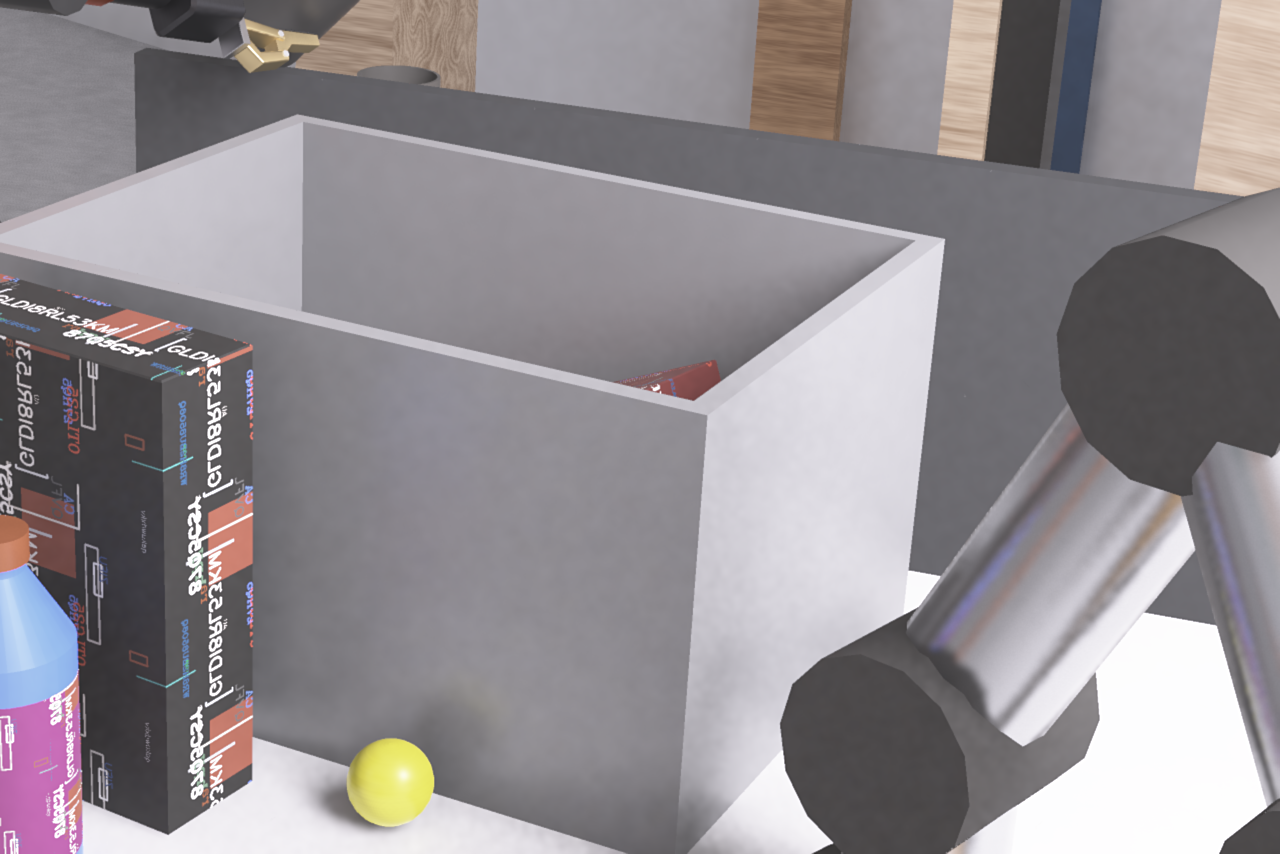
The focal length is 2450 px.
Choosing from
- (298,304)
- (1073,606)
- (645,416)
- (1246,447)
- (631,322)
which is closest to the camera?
(1246,447)

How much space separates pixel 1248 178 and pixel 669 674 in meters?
1.486

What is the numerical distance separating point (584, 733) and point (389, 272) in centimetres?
41.1

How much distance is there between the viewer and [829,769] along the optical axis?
0.973m

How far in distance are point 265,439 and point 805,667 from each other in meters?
0.293

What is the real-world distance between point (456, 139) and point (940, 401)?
15.74 inches

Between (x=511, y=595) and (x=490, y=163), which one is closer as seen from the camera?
(x=511, y=595)

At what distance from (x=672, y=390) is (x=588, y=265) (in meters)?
0.148

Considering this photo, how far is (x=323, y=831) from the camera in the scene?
1.115 m

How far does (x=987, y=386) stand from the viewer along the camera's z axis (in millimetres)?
1730

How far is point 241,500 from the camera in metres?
1.090

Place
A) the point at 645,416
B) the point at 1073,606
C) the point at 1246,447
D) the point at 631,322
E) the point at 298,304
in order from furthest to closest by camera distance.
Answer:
the point at 298,304 > the point at 631,322 > the point at 645,416 > the point at 1073,606 > the point at 1246,447

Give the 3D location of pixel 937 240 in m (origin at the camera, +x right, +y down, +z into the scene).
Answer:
(0.155, -0.097, 1.272)

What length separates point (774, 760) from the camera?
120.0 cm

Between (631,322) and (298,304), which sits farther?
(298,304)

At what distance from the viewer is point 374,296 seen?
143.2cm

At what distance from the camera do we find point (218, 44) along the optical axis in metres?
5.542

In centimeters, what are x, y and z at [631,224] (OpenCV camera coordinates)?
(-0.5, -11.1, 134.1)

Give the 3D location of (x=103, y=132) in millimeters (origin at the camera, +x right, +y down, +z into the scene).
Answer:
(-1094, -600, 4986)

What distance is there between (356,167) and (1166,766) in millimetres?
565

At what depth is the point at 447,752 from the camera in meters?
1.140

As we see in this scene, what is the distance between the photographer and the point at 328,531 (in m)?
1.130

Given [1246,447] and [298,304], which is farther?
[298,304]
